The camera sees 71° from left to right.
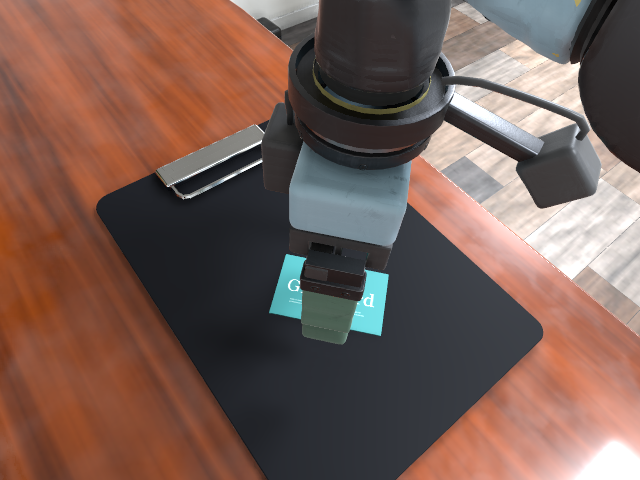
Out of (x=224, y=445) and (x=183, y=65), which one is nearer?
(x=224, y=445)

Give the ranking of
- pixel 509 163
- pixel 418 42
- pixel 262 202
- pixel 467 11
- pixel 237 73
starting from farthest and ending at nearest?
1. pixel 467 11
2. pixel 509 163
3. pixel 237 73
4. pixel 262 202
5. pixel 418 42

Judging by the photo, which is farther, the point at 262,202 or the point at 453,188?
the point at 453,188

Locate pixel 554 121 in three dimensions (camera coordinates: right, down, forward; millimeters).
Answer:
(995, -503, 1899)

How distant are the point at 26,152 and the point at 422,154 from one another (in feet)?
4.936

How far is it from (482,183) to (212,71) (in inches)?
54.20

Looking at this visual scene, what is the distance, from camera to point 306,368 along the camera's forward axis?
31.6 centimetres

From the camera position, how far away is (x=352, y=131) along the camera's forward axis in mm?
169

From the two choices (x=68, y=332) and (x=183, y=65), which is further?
(x=183, y=65)

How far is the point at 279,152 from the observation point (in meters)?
0.213

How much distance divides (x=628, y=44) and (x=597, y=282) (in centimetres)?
160.9

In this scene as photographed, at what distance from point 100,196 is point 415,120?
1.066 ft

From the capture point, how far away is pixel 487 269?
0.377m

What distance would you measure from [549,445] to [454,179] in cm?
146.6

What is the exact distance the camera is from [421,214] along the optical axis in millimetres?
406

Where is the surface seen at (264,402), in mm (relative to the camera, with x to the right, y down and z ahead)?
(-37, 110, 302)

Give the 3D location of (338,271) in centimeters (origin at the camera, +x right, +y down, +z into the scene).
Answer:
(0.9, 1.5, 20.8)

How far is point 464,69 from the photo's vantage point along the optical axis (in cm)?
207.3

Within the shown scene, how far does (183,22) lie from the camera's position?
558 mm

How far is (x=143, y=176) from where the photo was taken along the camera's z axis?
0.413 m

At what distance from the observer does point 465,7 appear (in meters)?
2.389

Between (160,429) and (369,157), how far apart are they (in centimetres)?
22.8

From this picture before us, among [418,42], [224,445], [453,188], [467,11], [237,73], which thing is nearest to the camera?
[418,42]
